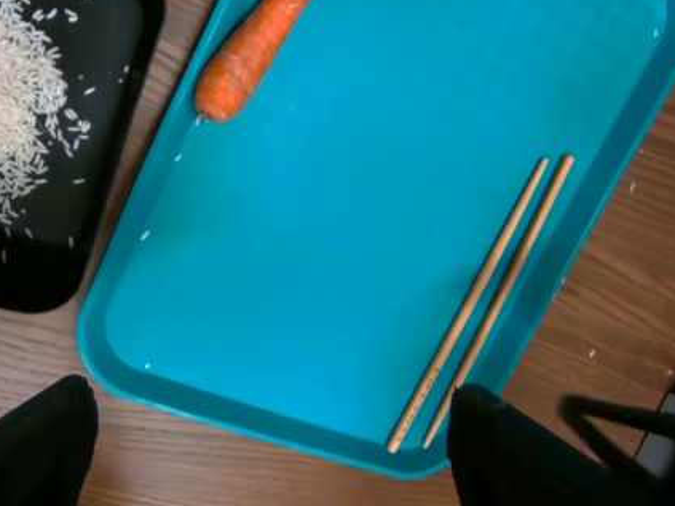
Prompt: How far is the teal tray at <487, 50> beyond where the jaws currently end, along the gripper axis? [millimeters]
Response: approx. 279 millimeters

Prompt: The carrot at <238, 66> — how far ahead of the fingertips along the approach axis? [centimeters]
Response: approx. 21.3 centimeters

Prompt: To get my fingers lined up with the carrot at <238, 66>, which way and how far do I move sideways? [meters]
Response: left: 0.019 meters

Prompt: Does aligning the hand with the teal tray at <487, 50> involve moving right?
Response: yep

